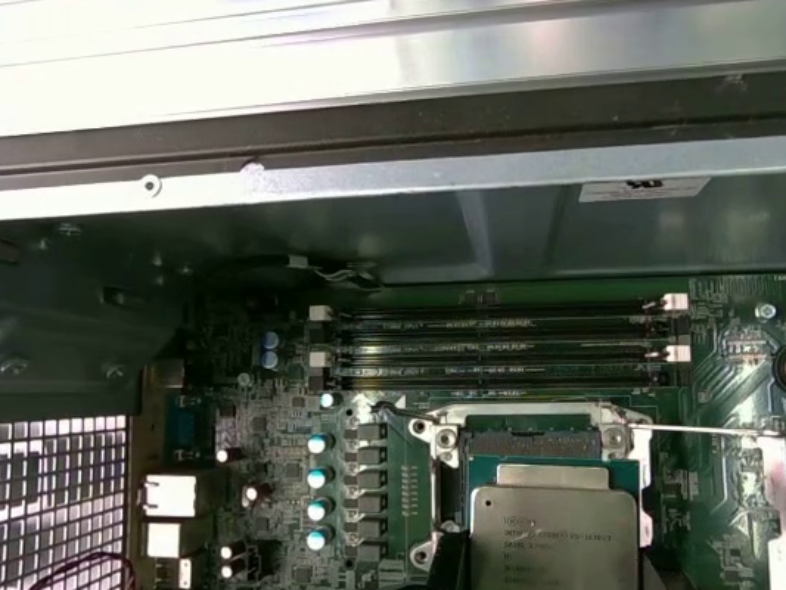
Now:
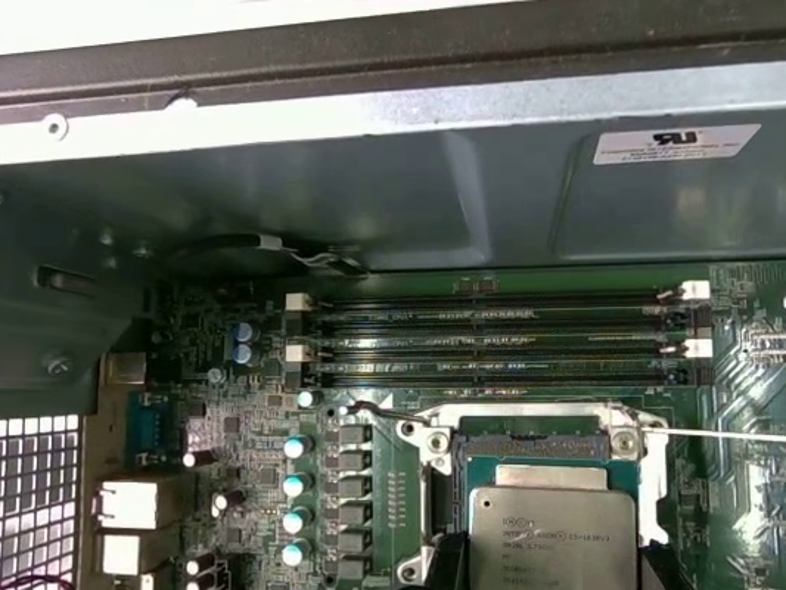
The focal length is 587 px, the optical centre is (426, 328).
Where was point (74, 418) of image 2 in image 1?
[122, 418]
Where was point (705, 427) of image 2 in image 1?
[685, 423]
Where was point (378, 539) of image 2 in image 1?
[393, 526]
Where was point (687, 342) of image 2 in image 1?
[669, 348]
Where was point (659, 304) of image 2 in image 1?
[645, 314]
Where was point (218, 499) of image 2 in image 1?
[249, 490]
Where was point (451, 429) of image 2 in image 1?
[459, 427]
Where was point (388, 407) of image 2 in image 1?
[402, 407]
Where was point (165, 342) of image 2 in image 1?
[199, 350]
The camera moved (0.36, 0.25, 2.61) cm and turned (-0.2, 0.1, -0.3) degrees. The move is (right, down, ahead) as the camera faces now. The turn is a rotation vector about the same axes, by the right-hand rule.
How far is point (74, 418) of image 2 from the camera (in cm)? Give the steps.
Same point in image 1: (122, 418)
Lens distortion: small
With the camera's turn undone = (122, 418) rotated by (0.2, -0.1, 0.3) degrees = (120, 414)
Parallax in x = 120 - 74 = 46 px
Pixels from centre = 120 - 426 = -306 px
Depth = (focal length * move right - pixels from centre * move ahead) / parallax = (587 * 0.36 - (-306) * 2.61) / 46 = (211.32 - (-798.66)) / 46 = 1009.98 / 46 = 22.0 cm
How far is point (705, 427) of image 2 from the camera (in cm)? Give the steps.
Same point in image 1: (685, 423)
Lens distortion: small
With the camera's turn undone = (685, 423) rotated by (0.2, -0.1, 0.3) degrees = (683, 422)
Parallax in x = 683 - 705 = -22 px
Pixels from centre = 683 - 426 = 257 px
Depth = (focal length * move right - pixels from centre * move ahead) / parallax = (587 * 0.36 - 257 * 2.61) / (-22) = (211.32 - 670.77) / (-22) = -459.45 / (-22) = 20.9 cm
